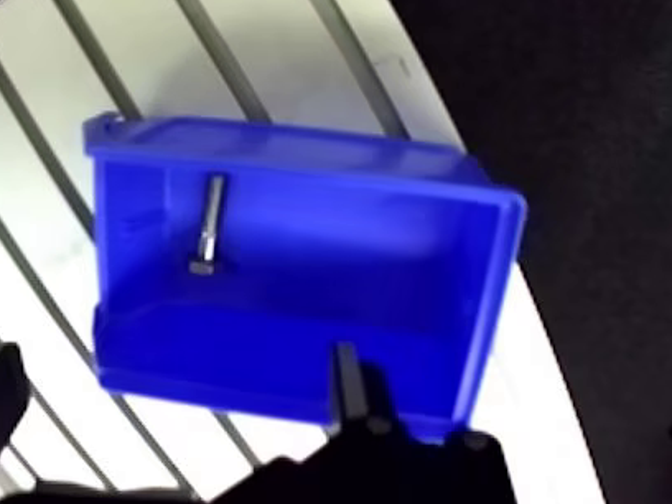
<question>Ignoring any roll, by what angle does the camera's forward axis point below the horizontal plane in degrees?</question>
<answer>68</answer>
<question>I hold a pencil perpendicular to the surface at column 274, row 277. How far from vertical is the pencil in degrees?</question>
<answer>10</answer>
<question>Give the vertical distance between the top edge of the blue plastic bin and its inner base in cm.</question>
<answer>7</answer>
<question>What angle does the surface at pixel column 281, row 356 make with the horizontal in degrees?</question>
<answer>85</answer>
